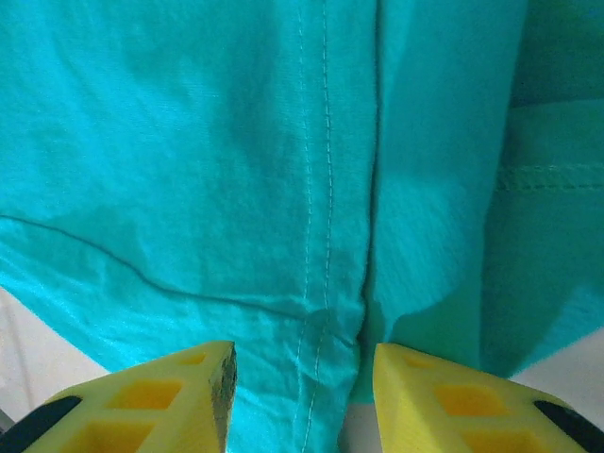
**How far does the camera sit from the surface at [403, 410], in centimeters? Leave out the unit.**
6.9

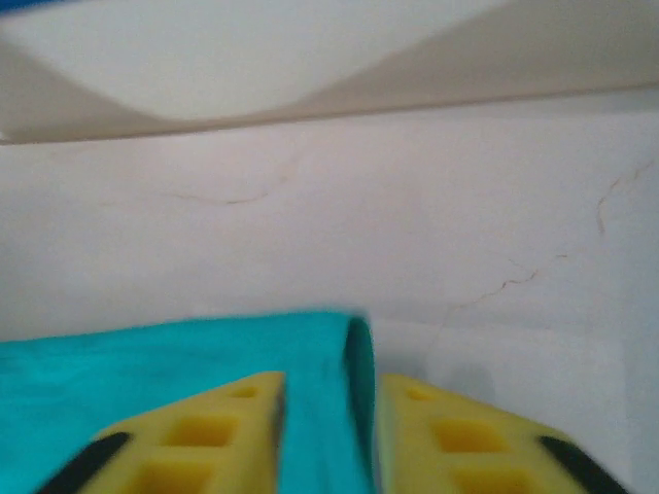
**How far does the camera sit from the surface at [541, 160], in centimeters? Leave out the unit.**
26.2

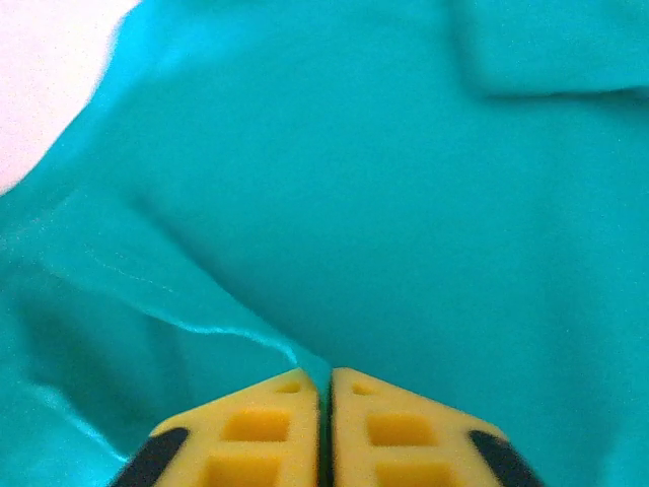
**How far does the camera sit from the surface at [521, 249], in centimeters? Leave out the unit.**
14.0

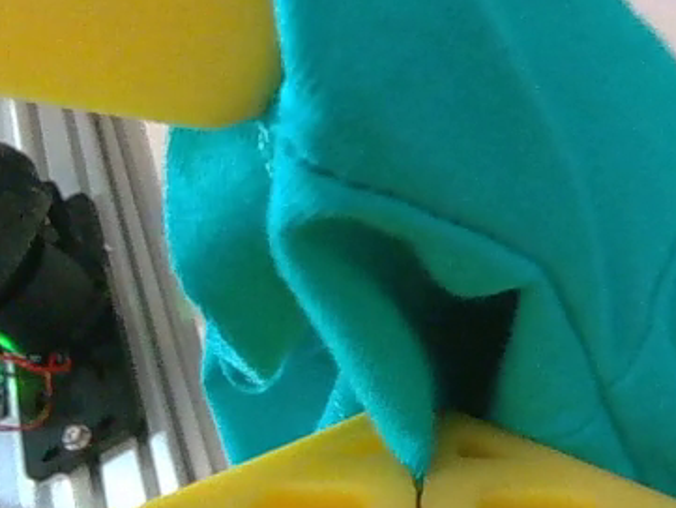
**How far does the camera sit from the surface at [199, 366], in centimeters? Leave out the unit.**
44.3

